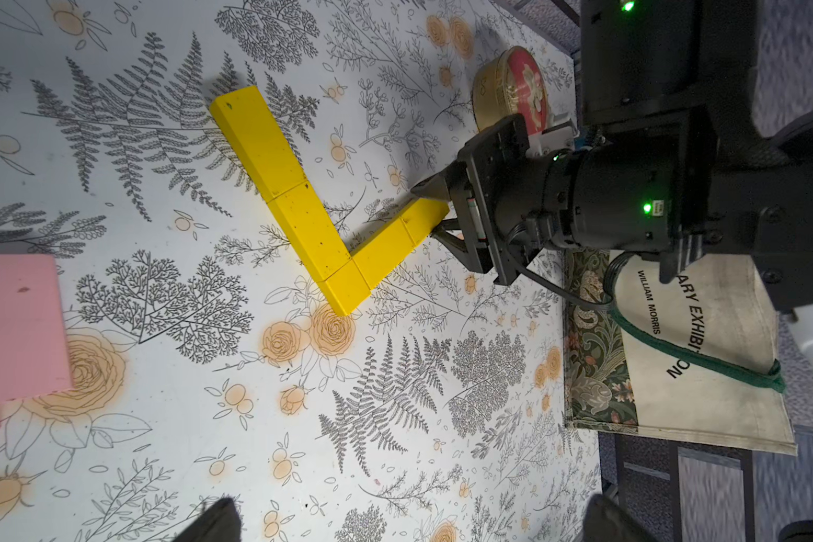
Would the matte yellow rectangular brick at column 240, row 110 survive a crop that discards the left half of the image? -> no
If the camera photo were rotated 360 degrees, which side of the matte yellow rectangular brick at column 240, row 110 would the block at column 10, row 293 appear on: left or right? -> left
